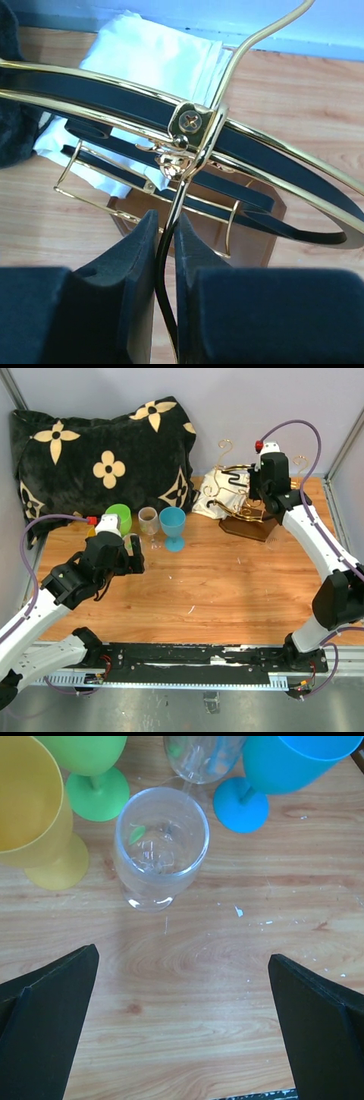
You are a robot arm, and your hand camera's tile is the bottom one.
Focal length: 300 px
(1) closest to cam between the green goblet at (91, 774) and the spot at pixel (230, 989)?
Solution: That would be the green goblet at (91, 774).
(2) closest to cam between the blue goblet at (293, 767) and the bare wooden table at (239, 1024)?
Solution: That would be the blue goblet.
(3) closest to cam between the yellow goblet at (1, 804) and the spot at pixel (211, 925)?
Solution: That would be the yellow goblet at (1, 804).
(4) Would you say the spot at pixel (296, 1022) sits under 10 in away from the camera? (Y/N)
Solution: Y
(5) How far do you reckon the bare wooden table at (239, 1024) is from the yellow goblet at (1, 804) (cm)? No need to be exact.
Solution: It comes to 34 cm.
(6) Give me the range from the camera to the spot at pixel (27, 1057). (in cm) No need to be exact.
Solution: 9 cm from the camera.
